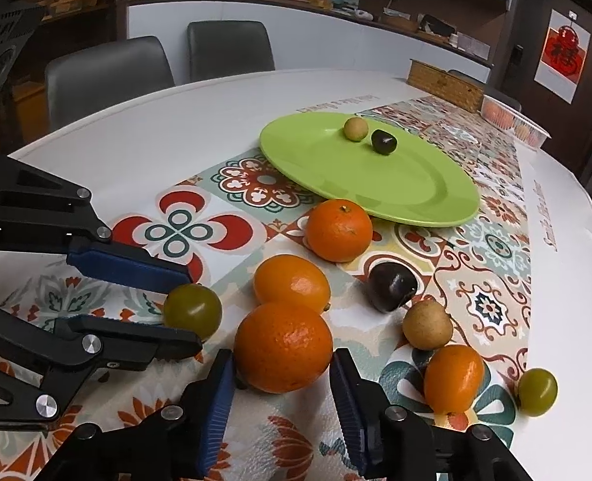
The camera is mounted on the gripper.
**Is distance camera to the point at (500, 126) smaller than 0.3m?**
no

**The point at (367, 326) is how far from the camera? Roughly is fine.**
0.15m

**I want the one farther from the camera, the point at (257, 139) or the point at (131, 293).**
the point at (257, 139)

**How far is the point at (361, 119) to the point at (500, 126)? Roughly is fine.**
0.70m

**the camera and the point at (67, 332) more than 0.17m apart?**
no

